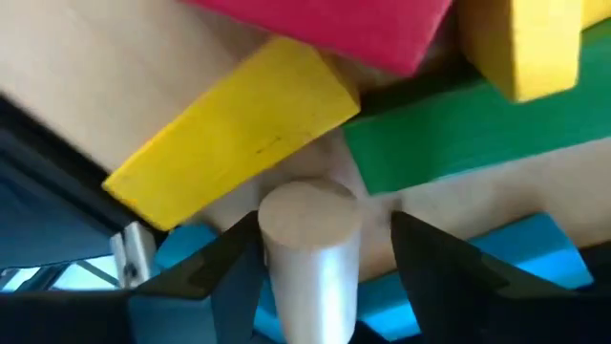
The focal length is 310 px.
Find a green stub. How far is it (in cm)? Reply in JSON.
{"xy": [437, 127], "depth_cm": 7.3}
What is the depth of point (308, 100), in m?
0.072
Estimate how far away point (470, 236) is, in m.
0.111
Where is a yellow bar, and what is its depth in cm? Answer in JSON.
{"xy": [283, 100], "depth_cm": 7.3}
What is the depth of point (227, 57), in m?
0.083
